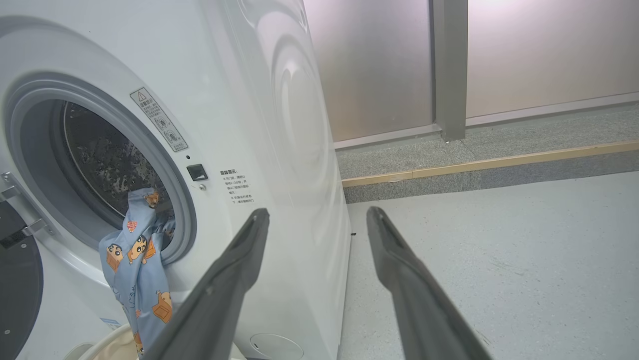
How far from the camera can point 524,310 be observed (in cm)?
50.9

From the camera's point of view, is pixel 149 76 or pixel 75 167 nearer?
pixel 149 76

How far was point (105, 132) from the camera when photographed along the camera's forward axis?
0.47 metres

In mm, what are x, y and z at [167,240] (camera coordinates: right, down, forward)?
(-274, 113, 446)

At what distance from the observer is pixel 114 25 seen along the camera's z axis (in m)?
0.23

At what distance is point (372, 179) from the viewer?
0.97m

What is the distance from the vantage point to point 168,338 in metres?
0.05

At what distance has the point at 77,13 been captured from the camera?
235mm

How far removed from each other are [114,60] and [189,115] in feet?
0.34

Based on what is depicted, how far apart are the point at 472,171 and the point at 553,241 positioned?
327mm

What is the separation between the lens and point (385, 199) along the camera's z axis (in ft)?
3.28

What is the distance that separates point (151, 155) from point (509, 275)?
31.26 inches

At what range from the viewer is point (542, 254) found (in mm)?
618

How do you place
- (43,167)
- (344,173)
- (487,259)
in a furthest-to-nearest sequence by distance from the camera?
(344,173) → (487,259) → (43,167)

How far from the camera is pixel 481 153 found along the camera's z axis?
928 millimetres

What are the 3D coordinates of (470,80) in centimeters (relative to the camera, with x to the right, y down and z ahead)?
(64.9, -41.5, 102.4)

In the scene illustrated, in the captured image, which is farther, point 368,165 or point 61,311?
point 368,165

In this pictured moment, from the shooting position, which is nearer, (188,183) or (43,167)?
(188,183)

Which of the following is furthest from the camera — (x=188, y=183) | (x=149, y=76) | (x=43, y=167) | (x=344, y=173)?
(x=344, y=173)

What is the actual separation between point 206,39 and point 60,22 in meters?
0.17

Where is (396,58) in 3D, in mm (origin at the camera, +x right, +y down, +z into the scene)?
(331, -502, 1015)

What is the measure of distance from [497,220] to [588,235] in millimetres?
215

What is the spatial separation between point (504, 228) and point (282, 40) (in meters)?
0.80
